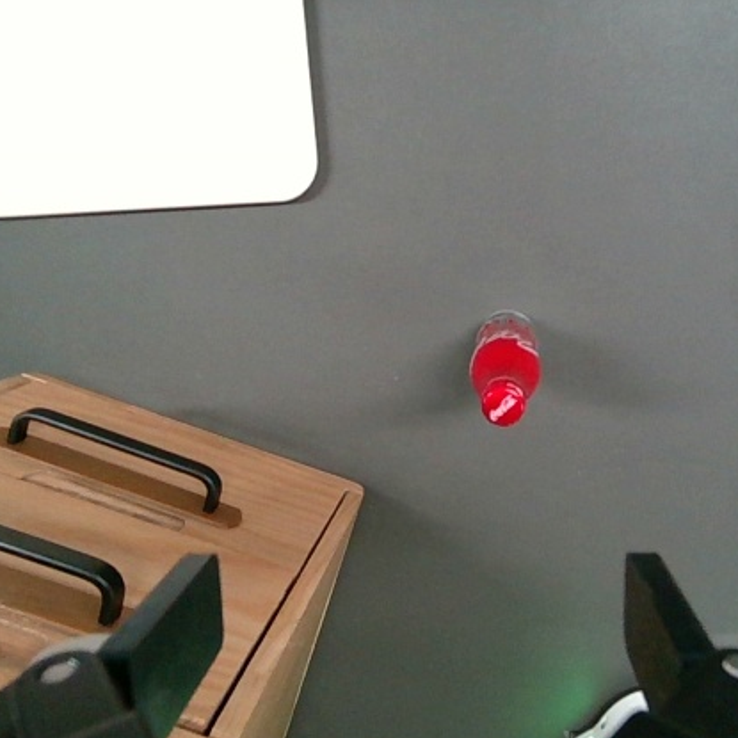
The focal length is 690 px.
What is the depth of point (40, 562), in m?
0.37
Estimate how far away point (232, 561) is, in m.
0.47
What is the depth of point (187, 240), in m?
0.61
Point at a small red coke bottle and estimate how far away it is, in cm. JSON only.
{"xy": [507, 358], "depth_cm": 48.4}
